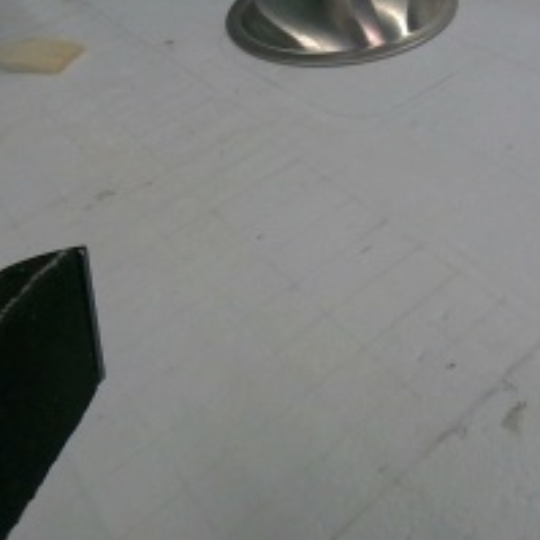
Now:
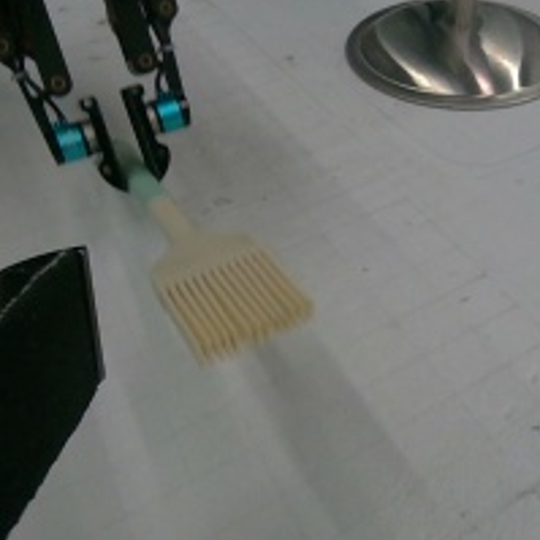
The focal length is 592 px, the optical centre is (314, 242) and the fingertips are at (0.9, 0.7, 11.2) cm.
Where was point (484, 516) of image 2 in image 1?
[404, 467]
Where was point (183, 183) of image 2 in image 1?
[63, 182]
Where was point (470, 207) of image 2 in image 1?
[366, 157]
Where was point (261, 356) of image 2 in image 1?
[157, 345]
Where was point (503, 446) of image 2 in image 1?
[418, 390]
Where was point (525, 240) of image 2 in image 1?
[423, 180]
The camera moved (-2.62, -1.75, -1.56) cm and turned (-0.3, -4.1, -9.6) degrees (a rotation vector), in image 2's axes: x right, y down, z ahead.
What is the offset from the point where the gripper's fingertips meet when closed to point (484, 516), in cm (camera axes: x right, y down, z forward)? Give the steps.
Same point in image 1: (404, 467)
Lens distortion: small
Without the rotation = (404, 467) rotated by (0.3, 4.1, 9.6) degrees = (408, 481)
Shift in x = 408 - 484 = -76 px
Pixels from centre = 408 - 314 = 94 px
Depth = (focal length × move right - pixels from centre × move ahead) / shift = (592 × (-2.62) - 94 × (-1.56)) / (-76) = (-1551.04 - (-146.64)) / (-76) = -1404.4 / (-76) = 18.5 cm
Right of the camera = (x - centre x) × depth / focal length = (484 - 314) × 18.5 / 592 = 5.3 cm
Down from the camera = (y - centre y) × depth / focal length = (516 - 242) × 18.5 / 592 = 8.6 cm
Offset = (right, down, depth) - fingertips = (5.3, 8.6, 18.5) - (0.9, 0.7, 11.2) = (4.4, 7.9, 7.3) cm
Would the fingertips close on that exact spot? no
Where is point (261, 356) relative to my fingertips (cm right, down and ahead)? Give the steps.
Same point in image 1: (157, 345)
Lens distortion: small
Without the rotation = (157, 345) rotated by (0.3, 4.1, 9.6) degrees = (187, 316)
Shift in x = 187 - 261 = -74 px
Pixels from centre = 187 - 314 = -127 px
Depth = (focal length × move right - pixels from centre × move ahead) / shift = (592 × (-2.62) - (-127) × (-1.56)) / (-74) = (-1551.04 - 198.12) / (-74) = -1749.16 / (-74) = 23.6 cm
Right of the camera = (x - centre x) × depth / focal length = (261 - 314) × 23.6 / 592 = -2.1 cm
Down from the camera = (y - centre y) × depth / focal length = (356 - 242) × 23.6 / 592 = 4.5 cm
Offset = (right, down, depth) - fingertips = (-2.1, 4.5, 23.6) - (0.9, 0.7, 11.2) = (-3.0, 3.8, 12.4) cm
Would the fingertips close on that exact spot? no
